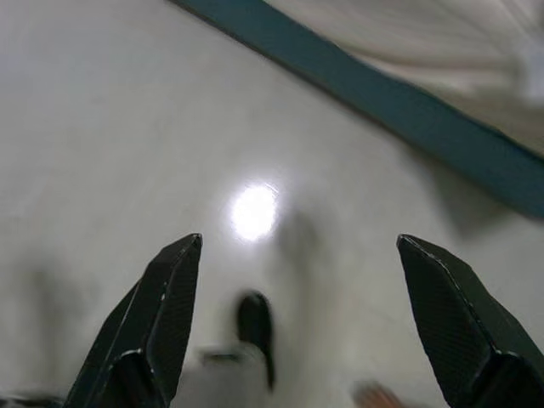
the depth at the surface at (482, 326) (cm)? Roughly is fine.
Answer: 7 centimeters
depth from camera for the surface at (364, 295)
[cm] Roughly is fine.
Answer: 61 centimeters
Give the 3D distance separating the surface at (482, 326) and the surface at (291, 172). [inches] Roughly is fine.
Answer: 23 inches
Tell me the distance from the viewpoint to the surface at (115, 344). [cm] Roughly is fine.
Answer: 7 centimeters
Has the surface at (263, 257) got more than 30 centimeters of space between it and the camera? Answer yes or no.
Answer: Yes
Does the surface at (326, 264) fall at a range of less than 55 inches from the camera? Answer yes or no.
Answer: Yes
